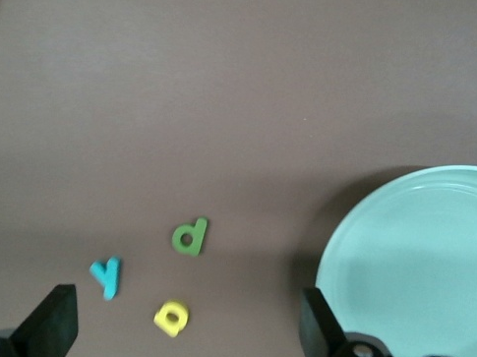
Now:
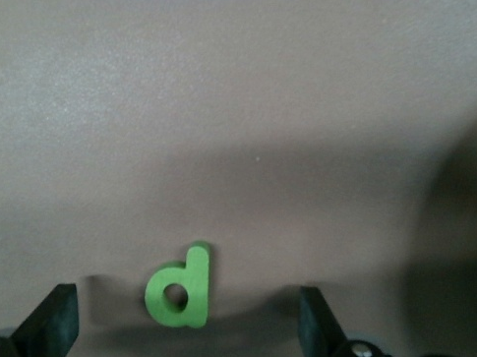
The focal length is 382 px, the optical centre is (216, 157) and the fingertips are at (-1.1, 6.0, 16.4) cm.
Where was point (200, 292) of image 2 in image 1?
[199, 240]
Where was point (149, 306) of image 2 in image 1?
[173, 241]
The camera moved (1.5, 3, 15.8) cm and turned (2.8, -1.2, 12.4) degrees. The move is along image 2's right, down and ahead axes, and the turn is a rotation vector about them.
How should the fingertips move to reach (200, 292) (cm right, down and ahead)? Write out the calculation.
Same point in image 1: (199, 240)
Lens distortion: small
Without the rotation = (199, 240) rotated by (-2.8, 1.2, -12.4) degrees = (227, 260)
Disparity in y = 260 − 292 = -32 px
Pixels from centre = 260 − 157 = 103 px
Depth = (focal length × move down − pixels from centre × move ahead) ÷ disparity = (382 × 3 − 103 × 15.8) ÷ (-32) = (1146 − 1627.4) ÷ (-32) = -481.4 ÷ (-32) = 15.0 cm
Right of the camera = (x − centre x) × depth ÷ focal length = (200 − 216) × 15.0 ÷ 382 = -0.6 cm
Down from the camera = (y − centre y) × depth ÷ focal length = (292 − 157) × 15.0 ÷ 382 = 5.3 cm
Offset = (right, down, depth) − fingertips = (-0.6, 5.3, 15.0) − (-1.1, 6.0, 16.4) = (0.5, -0.7, -1.4) cm
Between the fingers? yes
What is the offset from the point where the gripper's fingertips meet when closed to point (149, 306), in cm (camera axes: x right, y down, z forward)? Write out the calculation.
Same point in image 1: (173, 241)
Lens distortion: small
Without the rotation = (173, 241) rotated by (-2.8, 1.2, -12.4) degrees = (202, 267)
Disparity in x = 202 − 149 = 53 px
Pixels from centre = 202 − 216 = -14 px
Depth = (focal length × move right − pixels from centre × move ahead) ÷ disparity = (382 × 1.5 − (-14) × 15.8) ÷ 53 = (573 − (-221.2)) ÷ 53 = 794.2 ÷ 53 = 15.0 cm
Right of the camera = (x − centre x) × depth ÷ focal length = (149 − 216) × 15.0 ÷ 382 = -2.6 cm
Down from the camera = (y − centre y) × depth ÷ focal length = (306 − 157) × 15.0 ÷ 382 = 5.9 cm
Offset = (right, down, depth) − fingertips = (-2.6, 5.9, 15.0) − (-1.1, 6.0, 16.4) = (-1.5, -0.1, -1.4) cm
Between the fingers? yes
